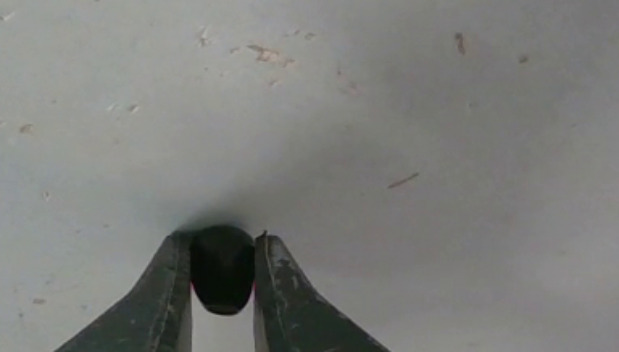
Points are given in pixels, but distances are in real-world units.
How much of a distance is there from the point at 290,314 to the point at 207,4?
0.049m

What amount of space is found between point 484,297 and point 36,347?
13.4cm

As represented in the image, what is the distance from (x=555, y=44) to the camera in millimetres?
144

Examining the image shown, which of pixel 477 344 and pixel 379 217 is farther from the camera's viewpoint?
pixel 477 344

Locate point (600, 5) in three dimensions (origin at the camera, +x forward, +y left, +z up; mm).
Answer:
(141, -56, 33)

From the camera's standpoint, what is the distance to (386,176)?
157 mm

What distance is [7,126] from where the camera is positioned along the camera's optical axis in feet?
0.356

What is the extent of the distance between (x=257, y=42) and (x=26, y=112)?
0.130 ft

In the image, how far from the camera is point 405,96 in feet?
0.457

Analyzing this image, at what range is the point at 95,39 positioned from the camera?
0.338 feet

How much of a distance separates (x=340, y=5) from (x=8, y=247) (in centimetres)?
7.8

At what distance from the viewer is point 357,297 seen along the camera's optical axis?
0.634 ft

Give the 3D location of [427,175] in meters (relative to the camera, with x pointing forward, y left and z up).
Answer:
(0.162, -0.026, 0.000)

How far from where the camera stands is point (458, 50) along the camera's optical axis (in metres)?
0.135

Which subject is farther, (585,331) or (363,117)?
(585,331)

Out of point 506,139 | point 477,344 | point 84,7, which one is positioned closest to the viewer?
point 84,7

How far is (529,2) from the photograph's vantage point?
13.3 centimetres

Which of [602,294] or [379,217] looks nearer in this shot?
[379,217]

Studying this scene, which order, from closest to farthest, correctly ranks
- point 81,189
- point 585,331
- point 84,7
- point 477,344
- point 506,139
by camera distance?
point 84,7
point 81,189
point 506,139
point 477,344
point 585,331

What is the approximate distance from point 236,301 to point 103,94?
2.25 inches

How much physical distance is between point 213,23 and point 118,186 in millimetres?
38

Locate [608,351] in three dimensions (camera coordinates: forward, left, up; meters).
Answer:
(0.304, -0.122, -0.072)

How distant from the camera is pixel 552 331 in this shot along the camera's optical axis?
0.264 m
